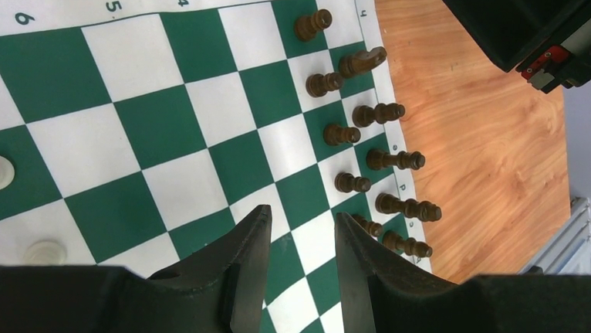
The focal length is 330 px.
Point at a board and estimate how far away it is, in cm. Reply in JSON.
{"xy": [164, 127], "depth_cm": 18.3}
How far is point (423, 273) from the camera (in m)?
0.08
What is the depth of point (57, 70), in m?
0.15
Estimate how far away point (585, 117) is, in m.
0.52
